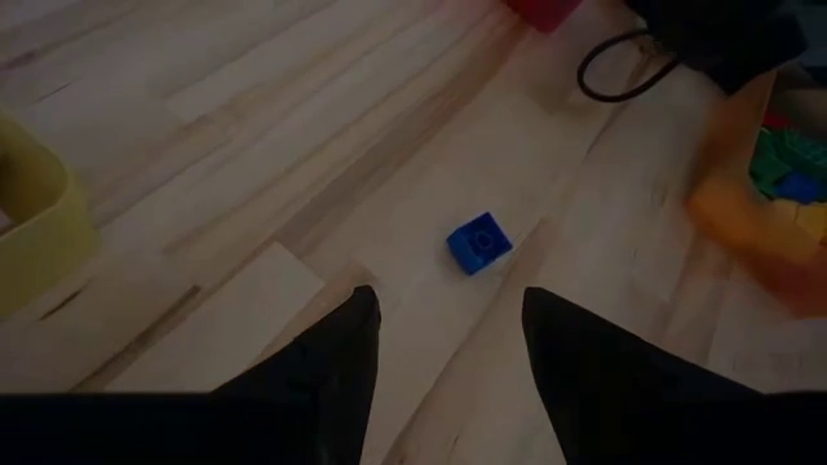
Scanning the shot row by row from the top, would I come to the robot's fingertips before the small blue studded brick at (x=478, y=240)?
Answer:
no
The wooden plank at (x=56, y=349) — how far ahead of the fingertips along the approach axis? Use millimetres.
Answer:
77 mm
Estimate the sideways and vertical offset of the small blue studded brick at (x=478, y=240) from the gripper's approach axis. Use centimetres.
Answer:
3.3 cm to the right and 4.8 cm down
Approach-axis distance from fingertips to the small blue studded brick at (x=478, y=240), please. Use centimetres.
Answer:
18.0 cm
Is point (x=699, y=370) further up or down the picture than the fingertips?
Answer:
down
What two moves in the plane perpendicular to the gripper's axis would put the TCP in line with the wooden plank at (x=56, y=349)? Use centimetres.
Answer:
19.0 cm to the left and 6.8 cm down
